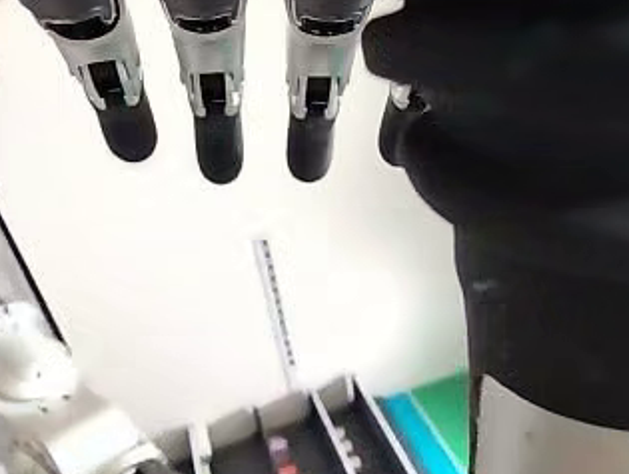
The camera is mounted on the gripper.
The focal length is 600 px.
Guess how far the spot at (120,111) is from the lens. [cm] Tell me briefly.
16cm.
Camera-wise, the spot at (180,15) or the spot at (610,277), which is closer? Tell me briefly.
The spot at (610,277), I think.
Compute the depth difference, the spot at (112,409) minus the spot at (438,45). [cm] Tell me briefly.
Roughly 27cm.
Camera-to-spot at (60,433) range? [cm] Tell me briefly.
31cm.
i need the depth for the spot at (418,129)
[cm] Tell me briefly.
8cm from the camera.
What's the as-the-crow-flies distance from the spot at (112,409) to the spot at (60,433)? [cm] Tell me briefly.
Just about 3cm.
